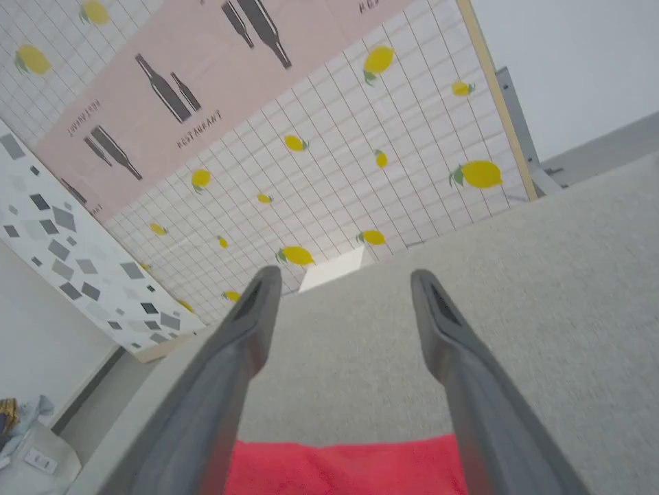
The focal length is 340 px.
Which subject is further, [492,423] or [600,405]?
[600,405]

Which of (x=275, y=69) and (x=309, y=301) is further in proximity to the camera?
(x=275, y=69)

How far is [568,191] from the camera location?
0.36 m

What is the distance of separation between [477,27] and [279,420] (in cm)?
80.3

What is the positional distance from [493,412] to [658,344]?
210mm

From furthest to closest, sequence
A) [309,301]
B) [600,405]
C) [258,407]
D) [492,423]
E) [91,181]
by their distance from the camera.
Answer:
[91,181] → [309,301] → [258,407] → [600,405] → [492,423]

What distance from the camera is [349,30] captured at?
741 mm

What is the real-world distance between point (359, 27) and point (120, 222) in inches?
39.27

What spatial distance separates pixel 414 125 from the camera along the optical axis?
81.8 centimetres

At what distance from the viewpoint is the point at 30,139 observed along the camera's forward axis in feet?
3.49

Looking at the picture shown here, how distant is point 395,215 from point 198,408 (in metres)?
0.93

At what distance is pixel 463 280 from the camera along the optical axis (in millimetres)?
334

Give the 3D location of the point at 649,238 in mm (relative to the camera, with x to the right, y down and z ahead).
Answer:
(249, -7, 251)

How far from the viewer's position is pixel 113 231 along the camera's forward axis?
47.86 inches

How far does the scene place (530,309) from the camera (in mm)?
262

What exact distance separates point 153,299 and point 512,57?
1.49 m

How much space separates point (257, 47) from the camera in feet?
2.62

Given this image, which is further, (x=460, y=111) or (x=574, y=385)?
(x=460, y=111)

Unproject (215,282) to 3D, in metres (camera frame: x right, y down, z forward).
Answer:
(-0.417, 0.129, 1.257)

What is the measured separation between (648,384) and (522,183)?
2.516ft

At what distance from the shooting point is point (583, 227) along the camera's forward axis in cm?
30.2

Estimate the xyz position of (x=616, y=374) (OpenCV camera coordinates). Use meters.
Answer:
(0.170, 0.075, 0.192)

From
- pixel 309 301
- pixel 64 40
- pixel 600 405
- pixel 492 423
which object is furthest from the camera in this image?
pixel 64 40
